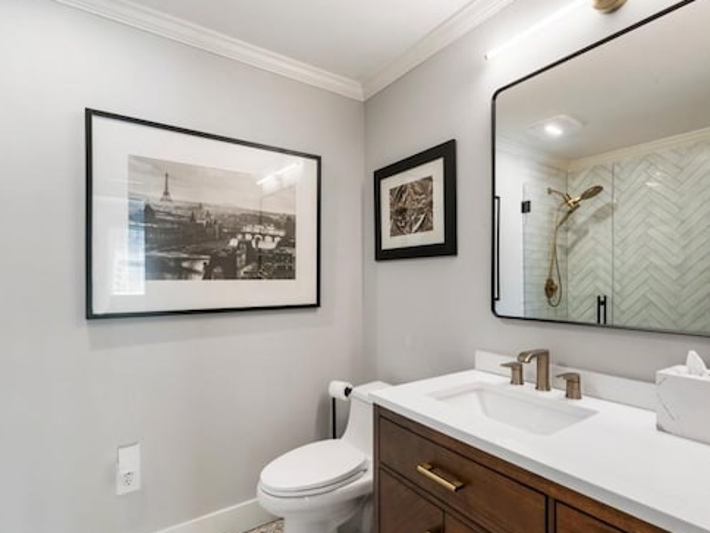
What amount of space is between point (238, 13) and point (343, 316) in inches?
58.9

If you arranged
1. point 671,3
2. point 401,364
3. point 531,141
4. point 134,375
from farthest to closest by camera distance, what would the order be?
point 401,364 → point 134,375 → point 531,141 → point 671,3

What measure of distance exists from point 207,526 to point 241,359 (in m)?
0.75

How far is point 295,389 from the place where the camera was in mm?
2094

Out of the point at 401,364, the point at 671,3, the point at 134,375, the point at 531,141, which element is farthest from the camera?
the point at 401,364

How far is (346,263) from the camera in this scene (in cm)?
228

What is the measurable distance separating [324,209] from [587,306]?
1.40 metres

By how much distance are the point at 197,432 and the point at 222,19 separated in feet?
5.93

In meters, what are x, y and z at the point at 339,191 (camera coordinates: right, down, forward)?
(-0.08, -0.42, 2.27)

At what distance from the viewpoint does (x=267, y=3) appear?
1.67 meters

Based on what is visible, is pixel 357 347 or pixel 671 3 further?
pixel 357 347

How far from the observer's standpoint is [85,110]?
164 cm

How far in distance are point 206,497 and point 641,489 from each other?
1.80 metres

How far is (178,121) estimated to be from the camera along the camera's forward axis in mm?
1836

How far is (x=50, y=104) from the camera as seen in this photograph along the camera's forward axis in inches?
62.8

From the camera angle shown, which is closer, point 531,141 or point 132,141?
point 531,141

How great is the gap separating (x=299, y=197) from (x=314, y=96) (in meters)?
0.57

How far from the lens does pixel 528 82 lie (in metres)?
1.43

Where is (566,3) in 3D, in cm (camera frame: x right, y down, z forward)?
(71, -87, 132)

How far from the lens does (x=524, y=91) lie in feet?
4.75

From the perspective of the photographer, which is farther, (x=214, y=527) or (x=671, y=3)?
(x=214, y=527)

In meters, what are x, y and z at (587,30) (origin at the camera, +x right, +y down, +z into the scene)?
(0.75, -0.76, 1.27)

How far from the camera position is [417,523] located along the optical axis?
1.09 metres
